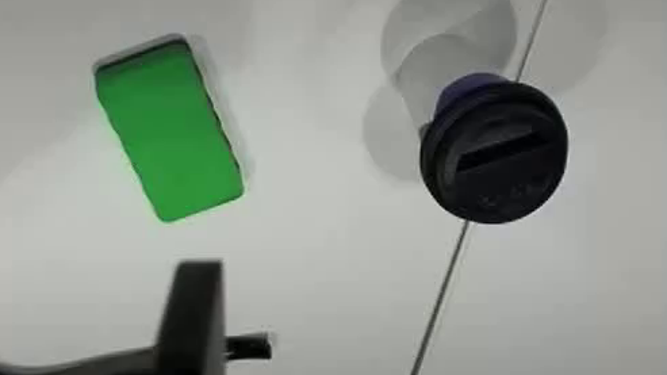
Could you tell me the width of the black lid? Reply in plain English. Answer: A grasp on the black lid requires a jaw opening of about 79 millimetres.
What's the distance from my viewpoint to the black lid? Reply in plain English. Answer: From the lens, the black lid is about 503 millimetres away.
